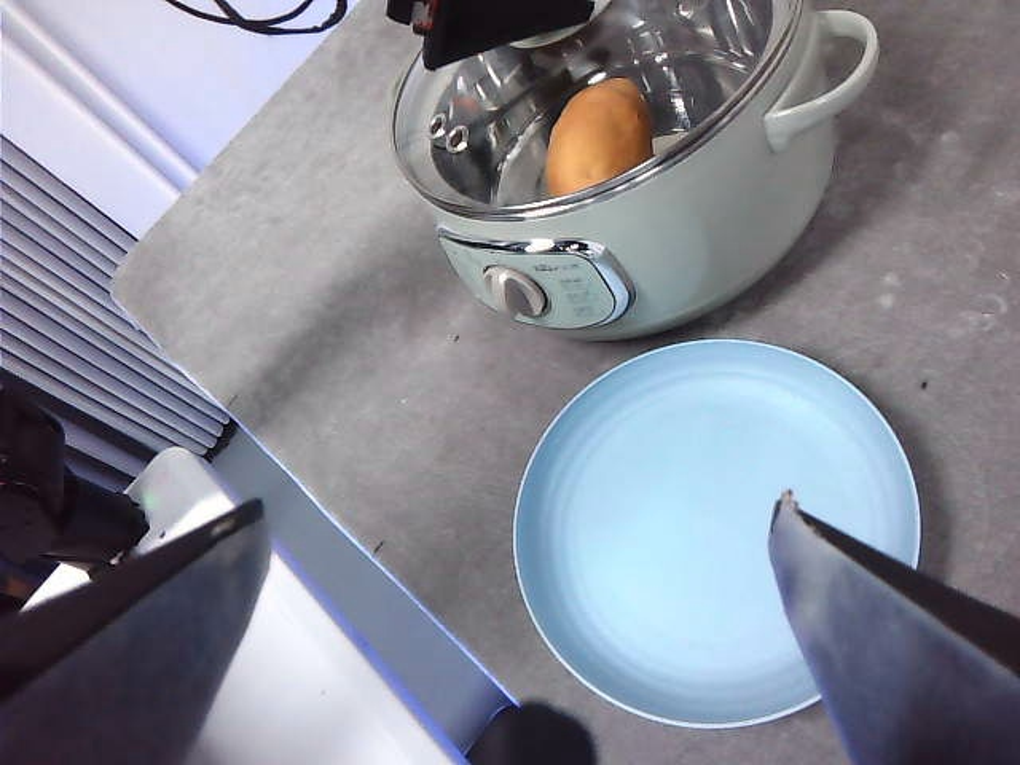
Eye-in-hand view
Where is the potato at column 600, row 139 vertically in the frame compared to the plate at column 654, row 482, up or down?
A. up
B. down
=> A
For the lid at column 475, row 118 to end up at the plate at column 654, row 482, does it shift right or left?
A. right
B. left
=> A
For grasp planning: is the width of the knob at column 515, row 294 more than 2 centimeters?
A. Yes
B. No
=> A
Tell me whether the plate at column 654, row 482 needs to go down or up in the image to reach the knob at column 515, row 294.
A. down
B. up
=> B
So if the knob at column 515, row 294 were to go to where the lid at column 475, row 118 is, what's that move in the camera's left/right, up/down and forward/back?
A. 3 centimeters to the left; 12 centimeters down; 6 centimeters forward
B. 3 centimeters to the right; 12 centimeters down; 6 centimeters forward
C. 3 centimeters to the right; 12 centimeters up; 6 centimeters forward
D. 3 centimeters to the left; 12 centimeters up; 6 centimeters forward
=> D
